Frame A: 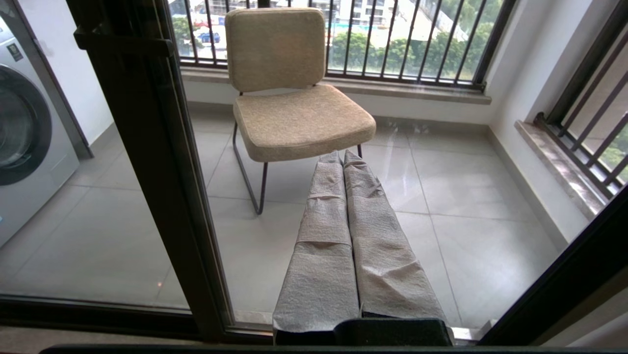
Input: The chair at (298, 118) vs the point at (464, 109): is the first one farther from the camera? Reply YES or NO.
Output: NO
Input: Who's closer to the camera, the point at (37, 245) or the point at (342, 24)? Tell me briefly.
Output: The point at (37, 245), I think.
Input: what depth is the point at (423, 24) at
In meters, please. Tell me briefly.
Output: That's 1.89m.
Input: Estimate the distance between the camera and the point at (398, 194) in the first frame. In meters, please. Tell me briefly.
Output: Maybe 1.72m.
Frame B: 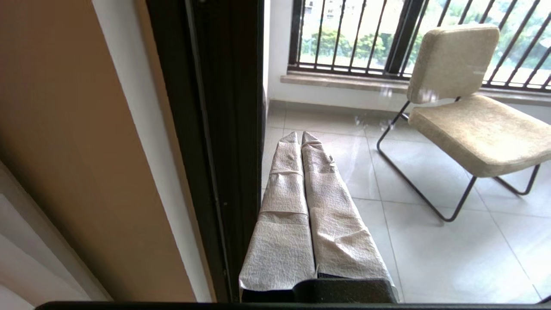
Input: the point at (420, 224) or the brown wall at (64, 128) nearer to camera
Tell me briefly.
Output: The nearer one is the brown wall at (64, 128).
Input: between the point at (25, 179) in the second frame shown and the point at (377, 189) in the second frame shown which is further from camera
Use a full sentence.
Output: The point at (377, 189) in the second frame shown is deeper.
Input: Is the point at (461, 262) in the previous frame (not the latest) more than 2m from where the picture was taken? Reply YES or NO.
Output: NO
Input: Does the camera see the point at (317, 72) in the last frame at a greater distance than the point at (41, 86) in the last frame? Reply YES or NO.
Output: YES
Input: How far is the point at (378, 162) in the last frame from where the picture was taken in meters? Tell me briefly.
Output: The depth is 1.79m.
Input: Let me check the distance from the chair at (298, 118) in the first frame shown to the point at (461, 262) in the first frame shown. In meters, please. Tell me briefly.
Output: Somewhere around 0.98m.
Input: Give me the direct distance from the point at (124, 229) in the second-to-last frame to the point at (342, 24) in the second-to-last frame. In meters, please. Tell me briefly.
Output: Straight line: 1.63m.
